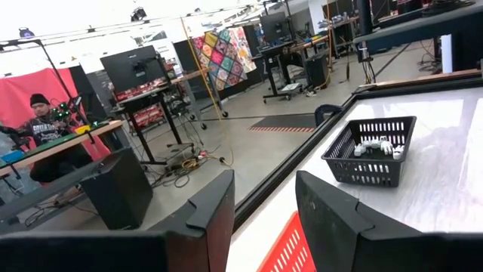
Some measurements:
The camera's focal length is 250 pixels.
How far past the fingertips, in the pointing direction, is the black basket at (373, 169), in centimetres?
The axial distance from the jaws to the black basket at (373, 169) is 21.0 centimetres.
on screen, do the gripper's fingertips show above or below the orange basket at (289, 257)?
The gripper's fingertips appear above the orange basket at (289, 257) in the 2D image.
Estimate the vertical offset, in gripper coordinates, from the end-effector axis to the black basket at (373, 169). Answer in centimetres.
The gripper's vertical error to the black basket at (373, 169), expressed in its own frame, is 10.2 centimetres down.
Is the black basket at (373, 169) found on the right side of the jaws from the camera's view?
yep
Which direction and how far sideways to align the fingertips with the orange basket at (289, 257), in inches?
Lining my fingers up with the orange basket at (289, 257) takes a sideways move of 1.4 inches to the right.
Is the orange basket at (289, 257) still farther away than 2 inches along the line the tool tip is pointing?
yep
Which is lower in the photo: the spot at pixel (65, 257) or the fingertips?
The spot at pixel (65, 257) is lower in the photo.
